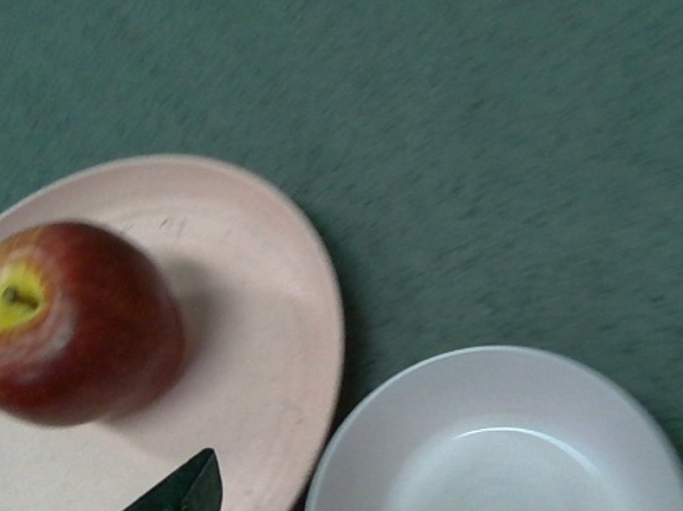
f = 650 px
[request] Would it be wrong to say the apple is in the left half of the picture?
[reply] no
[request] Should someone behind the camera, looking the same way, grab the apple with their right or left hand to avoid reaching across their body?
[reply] left
